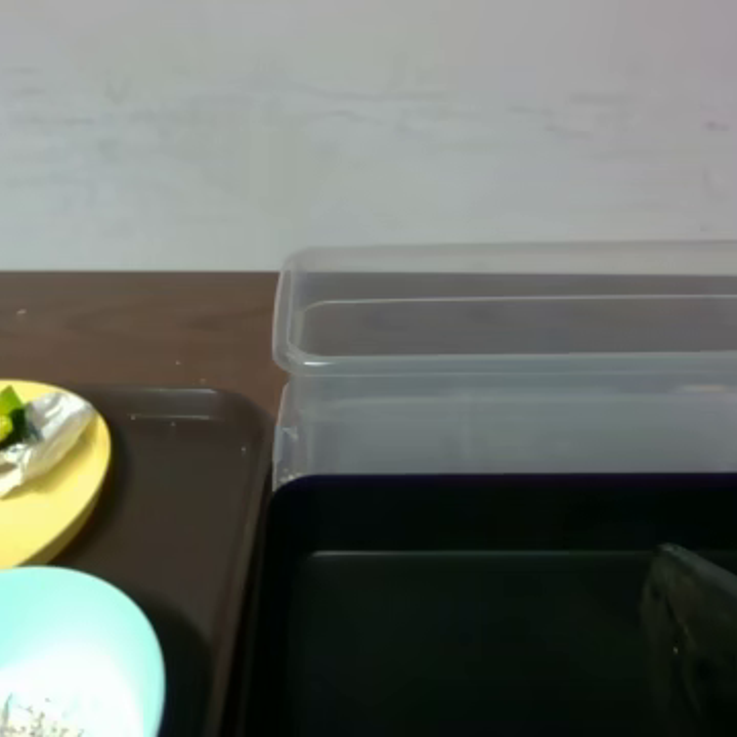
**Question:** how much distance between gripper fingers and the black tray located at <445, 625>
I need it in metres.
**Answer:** about 0.213 m

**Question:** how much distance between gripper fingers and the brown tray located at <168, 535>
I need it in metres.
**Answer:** about 0.252 m

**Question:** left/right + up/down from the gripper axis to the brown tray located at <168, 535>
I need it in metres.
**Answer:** left 0.067 m and down 0.145 m

